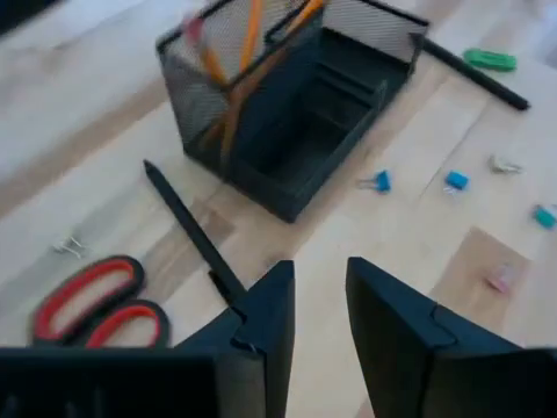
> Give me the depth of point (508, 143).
Point (508, 143) sits about 0.317 meters away.
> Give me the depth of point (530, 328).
Point (530, 328) sits about 0.238 meters away.
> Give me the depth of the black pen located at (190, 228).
The black pen located at (190, 228) sits about 0.263 meters away.
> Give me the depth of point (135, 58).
Point (135, 58) sits about 0.357 meters away.
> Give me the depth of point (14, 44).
Point (14, 44) sits about 0.362 meters away.
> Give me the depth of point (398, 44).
Point (398, 44) sits about 0.358 meters away.
